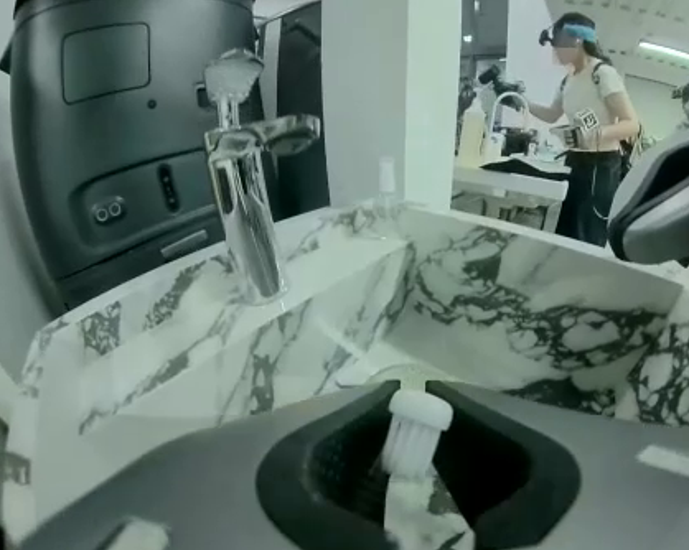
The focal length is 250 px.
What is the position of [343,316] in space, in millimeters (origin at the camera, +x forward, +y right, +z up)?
(274, -2, -46)

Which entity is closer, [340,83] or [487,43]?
[340,83]

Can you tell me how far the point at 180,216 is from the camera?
453 millimetres

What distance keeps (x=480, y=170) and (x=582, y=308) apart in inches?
23.87

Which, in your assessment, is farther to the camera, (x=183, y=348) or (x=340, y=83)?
(x=340, y=83)

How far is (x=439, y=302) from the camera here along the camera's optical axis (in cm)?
34.0

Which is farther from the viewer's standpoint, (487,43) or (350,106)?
(487,43)

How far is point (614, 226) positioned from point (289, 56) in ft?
2.96

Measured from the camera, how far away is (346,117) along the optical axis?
46.7 cm

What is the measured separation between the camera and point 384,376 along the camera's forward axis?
0.29 meters

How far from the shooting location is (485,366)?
27.5 centimetres

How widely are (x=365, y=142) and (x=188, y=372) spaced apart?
464 millimetres

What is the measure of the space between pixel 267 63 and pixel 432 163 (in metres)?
0.66

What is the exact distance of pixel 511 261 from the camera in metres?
0.23

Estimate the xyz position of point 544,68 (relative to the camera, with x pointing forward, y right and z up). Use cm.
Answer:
(199.9, 249.7, 284.5)

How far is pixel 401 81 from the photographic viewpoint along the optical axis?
34.3 cm

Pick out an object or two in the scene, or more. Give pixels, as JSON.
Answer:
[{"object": "dark bin", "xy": [127, 97]}, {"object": "white toothbrush", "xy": [416, 435]}]

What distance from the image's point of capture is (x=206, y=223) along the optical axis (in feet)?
1.62
